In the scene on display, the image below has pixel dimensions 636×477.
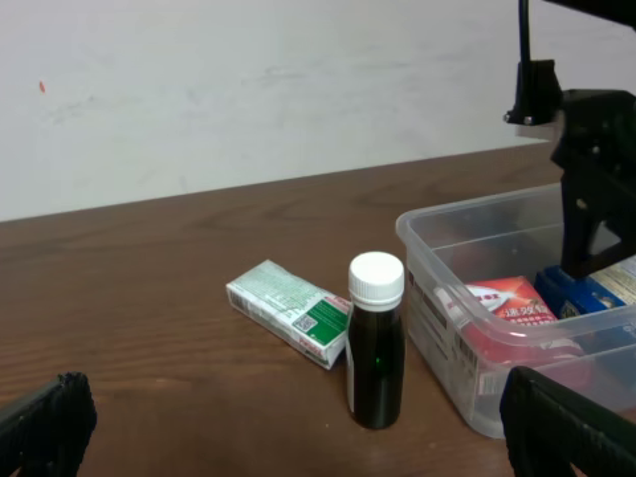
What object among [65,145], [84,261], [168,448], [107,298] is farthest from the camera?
[65,145]

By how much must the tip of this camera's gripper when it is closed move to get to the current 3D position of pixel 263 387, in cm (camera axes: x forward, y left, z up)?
(21.2, 3.2, -7.3)

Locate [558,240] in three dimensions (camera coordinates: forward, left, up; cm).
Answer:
(36.7, -19.7, -0.2)

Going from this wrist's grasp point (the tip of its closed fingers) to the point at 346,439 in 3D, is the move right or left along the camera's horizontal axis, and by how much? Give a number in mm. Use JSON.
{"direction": "right", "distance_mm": 25}

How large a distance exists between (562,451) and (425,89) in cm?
58.7

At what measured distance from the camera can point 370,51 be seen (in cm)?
56.0

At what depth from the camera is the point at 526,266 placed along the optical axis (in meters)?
0.370

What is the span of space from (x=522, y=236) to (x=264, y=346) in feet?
0.734

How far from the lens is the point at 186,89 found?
21.12 inches

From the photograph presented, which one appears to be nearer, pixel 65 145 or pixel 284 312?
pixel 284 312

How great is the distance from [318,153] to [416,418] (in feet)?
1.359

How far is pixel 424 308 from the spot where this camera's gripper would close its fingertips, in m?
0.204

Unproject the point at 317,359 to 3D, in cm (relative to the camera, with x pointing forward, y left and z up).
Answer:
(31.2, 0.1, -8.8)

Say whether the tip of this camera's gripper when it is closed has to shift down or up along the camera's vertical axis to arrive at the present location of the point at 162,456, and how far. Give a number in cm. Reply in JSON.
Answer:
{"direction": "down", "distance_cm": 10.3}

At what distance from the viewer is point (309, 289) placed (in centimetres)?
35.1

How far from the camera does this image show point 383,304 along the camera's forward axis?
0.232 meters

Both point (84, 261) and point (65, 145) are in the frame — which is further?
point (65, 145)

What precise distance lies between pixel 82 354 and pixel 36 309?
99 millimetres

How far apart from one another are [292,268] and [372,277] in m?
0.213

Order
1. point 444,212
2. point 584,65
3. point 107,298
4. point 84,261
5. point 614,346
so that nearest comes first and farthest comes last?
point 614,346, point 444,212, point 107,298, point 84,261, point 584,65

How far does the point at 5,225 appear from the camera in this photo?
560 mm

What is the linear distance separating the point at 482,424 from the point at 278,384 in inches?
5.30

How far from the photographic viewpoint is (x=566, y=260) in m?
0.309

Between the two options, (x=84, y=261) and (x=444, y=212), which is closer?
(x=444, y=212)

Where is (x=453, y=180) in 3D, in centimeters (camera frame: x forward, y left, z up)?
(58.9, -18.0, 7.7)

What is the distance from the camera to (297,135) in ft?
1.956

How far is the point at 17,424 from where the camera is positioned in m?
0.068
